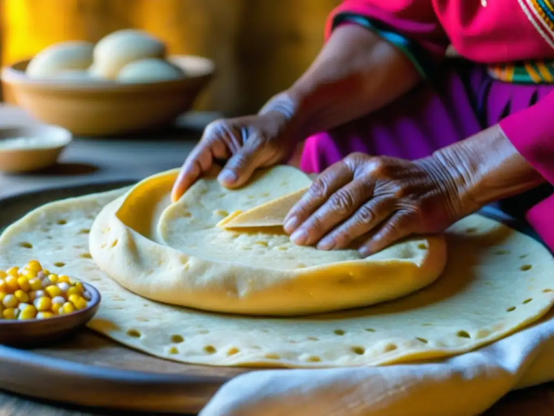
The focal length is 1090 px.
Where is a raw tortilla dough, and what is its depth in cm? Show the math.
Pixel: (245, 255)
Edges: (92, 230), (433, 280)
Size in the image = sqrt((433 - 92)^2 + (280 - 230)^2) = 345 px
Real size ≈ 29.6 cm
Depth = focal length * real size / size in the image = 1090 * 29.6 / 345 = 93.5 cm
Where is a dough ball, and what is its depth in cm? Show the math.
Pixel: (124, 51)
Edges: (90, 67), (158, 40)
Size in the image = sqrt((158 - 90)^2 + (67 - 40)^2) = 73 px
Real size ≈ 10.6 cm
Depth = focal length * real size / size in the image = 1090 * 10.6 / 73 = 158.3 cm
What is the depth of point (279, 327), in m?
0.88
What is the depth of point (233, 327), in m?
0.87
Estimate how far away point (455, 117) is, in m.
1.19
